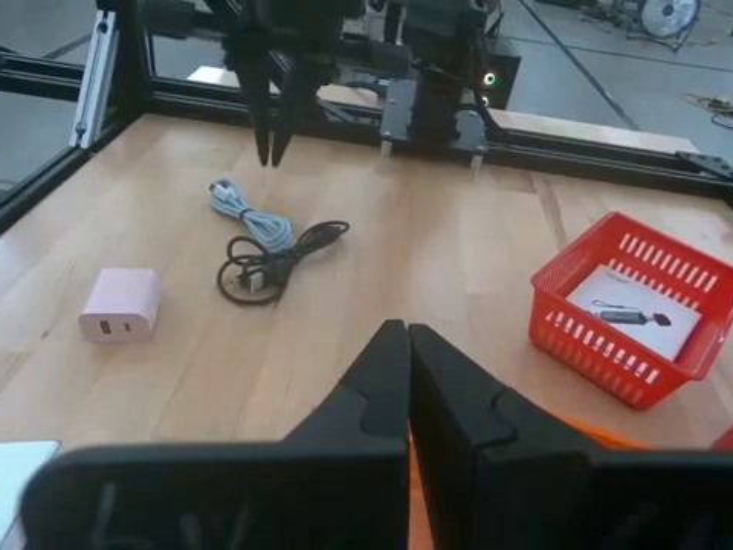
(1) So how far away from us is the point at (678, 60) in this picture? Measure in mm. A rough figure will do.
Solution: 4236mm.
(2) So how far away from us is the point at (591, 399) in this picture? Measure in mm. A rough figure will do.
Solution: 340mm.
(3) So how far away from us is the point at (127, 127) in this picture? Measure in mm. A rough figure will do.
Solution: 568mm.
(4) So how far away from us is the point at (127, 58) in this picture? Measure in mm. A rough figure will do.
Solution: 560mm.
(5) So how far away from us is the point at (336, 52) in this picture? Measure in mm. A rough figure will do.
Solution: 345mm.
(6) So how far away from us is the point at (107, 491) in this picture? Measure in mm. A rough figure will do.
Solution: 35mm.
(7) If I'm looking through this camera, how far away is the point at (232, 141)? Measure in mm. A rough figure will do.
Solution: 572mm.
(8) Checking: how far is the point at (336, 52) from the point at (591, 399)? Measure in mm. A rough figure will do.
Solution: 297mm.
